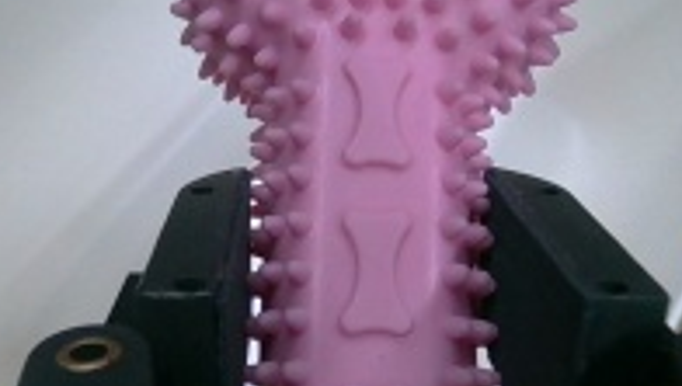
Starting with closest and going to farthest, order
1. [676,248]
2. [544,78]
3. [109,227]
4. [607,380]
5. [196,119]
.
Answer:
[607,380]
[676,248]
[109,227]
[196,119]
[544,78]

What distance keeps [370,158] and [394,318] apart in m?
0.017

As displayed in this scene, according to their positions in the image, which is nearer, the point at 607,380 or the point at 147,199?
the point at 607,380

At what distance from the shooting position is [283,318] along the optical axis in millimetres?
78

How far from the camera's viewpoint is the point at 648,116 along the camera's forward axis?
299mm

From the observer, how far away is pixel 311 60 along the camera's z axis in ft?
0.283

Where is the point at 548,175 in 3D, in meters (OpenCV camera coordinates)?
(0.088, -0.007, 0.329)

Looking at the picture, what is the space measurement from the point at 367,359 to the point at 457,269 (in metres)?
0.014

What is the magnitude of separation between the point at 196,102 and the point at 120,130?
4.2cm

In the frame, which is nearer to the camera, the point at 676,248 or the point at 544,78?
the point at 676,248

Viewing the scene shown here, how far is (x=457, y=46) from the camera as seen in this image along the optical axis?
89mm

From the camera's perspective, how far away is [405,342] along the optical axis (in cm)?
7.8

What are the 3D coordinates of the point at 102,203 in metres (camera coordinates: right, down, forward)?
(-0.095, 0.004, 0.296)

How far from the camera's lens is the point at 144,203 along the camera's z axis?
30.0cm

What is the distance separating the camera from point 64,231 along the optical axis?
28.7 cm

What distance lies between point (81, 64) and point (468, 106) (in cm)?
18.9

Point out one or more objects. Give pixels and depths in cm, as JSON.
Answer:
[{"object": "pink spiky bone toy", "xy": [374, 203], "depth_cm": 8.2}]

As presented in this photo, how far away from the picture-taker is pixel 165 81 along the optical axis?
29.6cm
